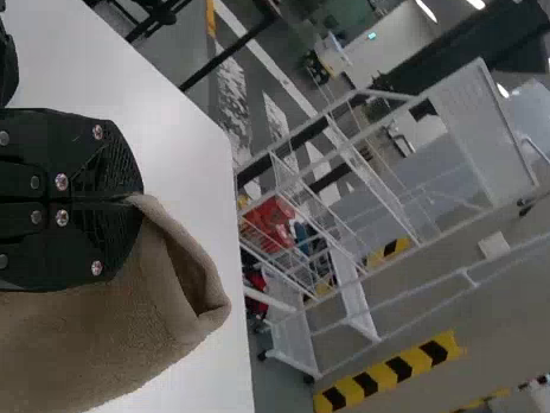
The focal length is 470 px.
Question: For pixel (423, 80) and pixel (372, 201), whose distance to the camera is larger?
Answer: pixel (372, 201)

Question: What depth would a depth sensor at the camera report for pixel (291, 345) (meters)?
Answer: 2.36

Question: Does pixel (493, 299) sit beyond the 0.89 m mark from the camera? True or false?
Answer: True

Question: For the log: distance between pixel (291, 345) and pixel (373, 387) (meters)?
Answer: 0.45

